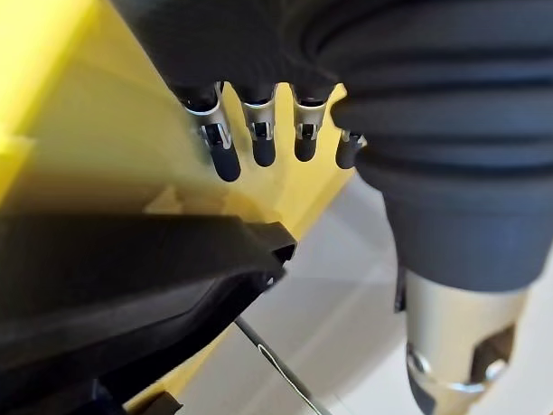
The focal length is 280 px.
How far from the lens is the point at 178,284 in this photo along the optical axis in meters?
0.133

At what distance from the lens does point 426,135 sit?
0.157 ft

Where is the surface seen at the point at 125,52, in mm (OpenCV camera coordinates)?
(-57, -58, 111)

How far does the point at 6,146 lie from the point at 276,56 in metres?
0.098

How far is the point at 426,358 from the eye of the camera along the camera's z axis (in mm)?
69

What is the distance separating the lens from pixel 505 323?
5.9 centimetres

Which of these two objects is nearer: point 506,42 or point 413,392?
point 506,42

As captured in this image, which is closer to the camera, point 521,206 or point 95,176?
point 521,206

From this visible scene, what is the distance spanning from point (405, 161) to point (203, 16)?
52 millimetres

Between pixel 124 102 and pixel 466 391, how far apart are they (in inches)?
5.96

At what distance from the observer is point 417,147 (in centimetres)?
5.0

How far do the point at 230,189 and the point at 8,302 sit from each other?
13.4cm

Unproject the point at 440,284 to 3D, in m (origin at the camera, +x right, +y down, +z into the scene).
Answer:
(0.035, 0.016, 0.059)

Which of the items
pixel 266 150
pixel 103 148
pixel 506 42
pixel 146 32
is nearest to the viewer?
pixel 506 42

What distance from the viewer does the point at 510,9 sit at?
3.6cm

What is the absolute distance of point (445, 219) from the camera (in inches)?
2.05

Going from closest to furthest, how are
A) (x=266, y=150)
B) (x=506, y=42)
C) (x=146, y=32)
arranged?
(x=506, y=42)
(x=146, y=32)
(x=266, y=150)

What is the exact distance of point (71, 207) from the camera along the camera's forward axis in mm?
127

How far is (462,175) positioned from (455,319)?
3.4 centimetres

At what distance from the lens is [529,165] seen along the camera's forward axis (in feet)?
0.145

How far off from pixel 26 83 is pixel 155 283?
84 millimetres

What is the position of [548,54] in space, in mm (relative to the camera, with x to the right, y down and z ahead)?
(36, -20, 38)
